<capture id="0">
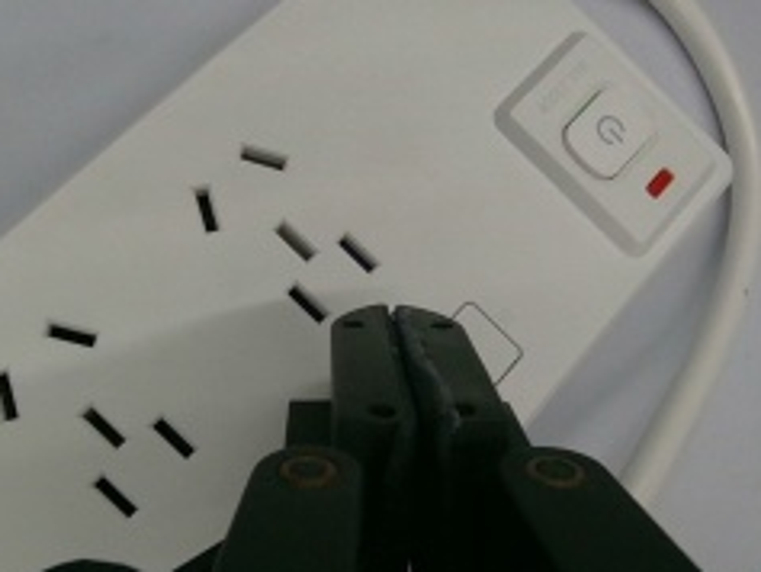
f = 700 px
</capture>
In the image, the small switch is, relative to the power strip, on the right.
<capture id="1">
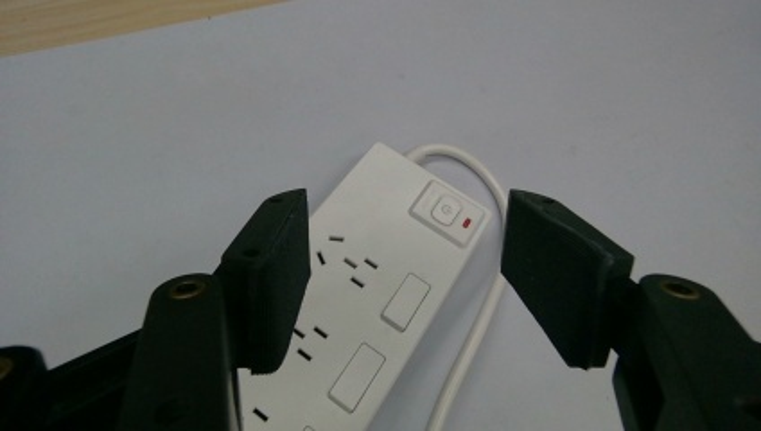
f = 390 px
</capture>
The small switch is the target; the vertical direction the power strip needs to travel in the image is down.
